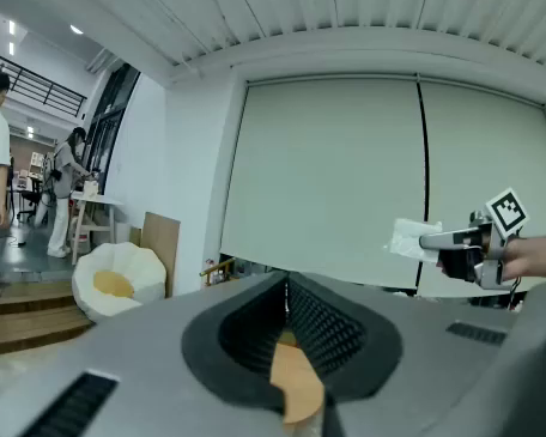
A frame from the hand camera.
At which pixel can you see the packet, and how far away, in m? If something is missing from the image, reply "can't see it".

(413, 237), 0.28 m

